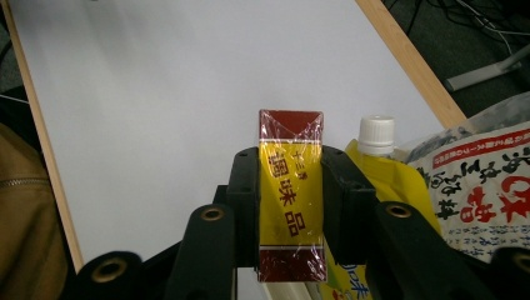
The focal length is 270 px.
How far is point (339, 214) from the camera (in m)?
0.08
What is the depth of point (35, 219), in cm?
30.3
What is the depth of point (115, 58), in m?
0.37
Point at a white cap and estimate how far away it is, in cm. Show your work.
Position in the image: (376, 133)
Edges: (376, 116), (376, 155)
Apparent span = 155 - 116 = 39 px
True span ~ 2.3 cm
Depth = focal length * true span / apparent span = 270 * 2.3 / 39 = 15.9 cm
